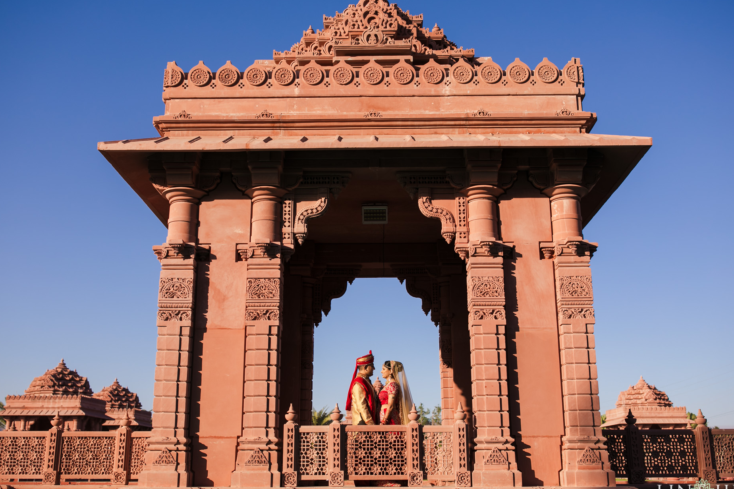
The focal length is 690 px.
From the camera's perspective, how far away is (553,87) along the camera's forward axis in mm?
13261

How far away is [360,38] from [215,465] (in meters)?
9.69

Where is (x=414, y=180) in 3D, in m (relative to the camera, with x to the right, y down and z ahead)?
(0.89, -1.20, 12.82)

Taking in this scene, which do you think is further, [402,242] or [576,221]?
[402,242]

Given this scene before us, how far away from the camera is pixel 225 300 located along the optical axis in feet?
39.8

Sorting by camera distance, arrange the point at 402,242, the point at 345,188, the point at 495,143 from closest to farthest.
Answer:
the point at 495,143 → the point at 345,188 → the point at 402,242

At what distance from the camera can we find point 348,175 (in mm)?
12907

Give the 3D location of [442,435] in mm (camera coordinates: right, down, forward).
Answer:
(1283, 3230, 11706)

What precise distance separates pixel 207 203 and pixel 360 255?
6.44 m

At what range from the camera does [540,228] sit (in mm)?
12465

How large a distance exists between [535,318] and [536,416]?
5.43 feet

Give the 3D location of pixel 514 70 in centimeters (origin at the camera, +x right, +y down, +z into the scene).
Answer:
(287, -338, 1338)

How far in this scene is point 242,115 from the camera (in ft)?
43.1

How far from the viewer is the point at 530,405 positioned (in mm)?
11599

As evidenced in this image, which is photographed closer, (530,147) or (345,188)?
(530,147)

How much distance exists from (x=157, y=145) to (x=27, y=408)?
15.9 meters

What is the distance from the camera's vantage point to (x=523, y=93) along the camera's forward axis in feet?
43.5

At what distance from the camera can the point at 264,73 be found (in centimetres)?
1338

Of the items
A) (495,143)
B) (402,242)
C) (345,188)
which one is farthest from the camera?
(402,242)

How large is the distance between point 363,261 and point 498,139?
7087 millimetres

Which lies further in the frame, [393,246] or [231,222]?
[393,246]

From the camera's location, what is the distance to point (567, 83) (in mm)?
13266

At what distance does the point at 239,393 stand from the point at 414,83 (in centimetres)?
667
